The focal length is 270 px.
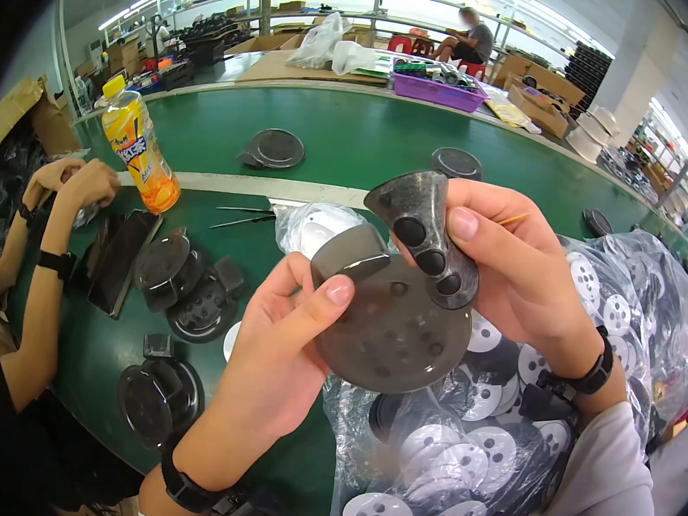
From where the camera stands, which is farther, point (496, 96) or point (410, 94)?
point (496, 96)

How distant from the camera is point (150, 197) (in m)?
0.299

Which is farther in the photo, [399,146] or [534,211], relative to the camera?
[399,146]

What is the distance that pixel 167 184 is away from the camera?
0.313m

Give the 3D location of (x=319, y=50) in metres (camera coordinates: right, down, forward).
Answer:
(-0.093, -0.642, 0.639)

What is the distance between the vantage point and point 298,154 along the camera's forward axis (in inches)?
16.34

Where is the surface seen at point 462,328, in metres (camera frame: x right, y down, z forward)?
(0.067, 0.041, 0.136)

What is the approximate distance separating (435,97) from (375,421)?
69.4 cm

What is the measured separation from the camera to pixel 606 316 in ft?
0.713

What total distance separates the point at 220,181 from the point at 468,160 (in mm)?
413

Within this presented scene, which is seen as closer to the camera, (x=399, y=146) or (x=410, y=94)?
(x=410, y=94)

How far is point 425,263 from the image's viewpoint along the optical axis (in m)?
0.091

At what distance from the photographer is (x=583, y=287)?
0.797 ft

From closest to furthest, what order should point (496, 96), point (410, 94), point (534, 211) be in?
point (534, 211)
point (410, 94)
point (496, 96)

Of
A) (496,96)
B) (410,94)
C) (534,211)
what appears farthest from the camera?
(496,96)

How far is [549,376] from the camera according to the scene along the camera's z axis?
0.170 m

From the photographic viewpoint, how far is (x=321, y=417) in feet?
0.671

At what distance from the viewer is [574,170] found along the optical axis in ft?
2.260

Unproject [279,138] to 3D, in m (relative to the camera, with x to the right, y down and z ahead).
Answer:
(-0.115, -0.204, 0.415)

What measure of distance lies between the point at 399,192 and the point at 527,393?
21.9 centimetres

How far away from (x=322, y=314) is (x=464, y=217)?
0.078 meters

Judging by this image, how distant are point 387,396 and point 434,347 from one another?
0.361ft

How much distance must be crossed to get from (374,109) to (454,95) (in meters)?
0.232
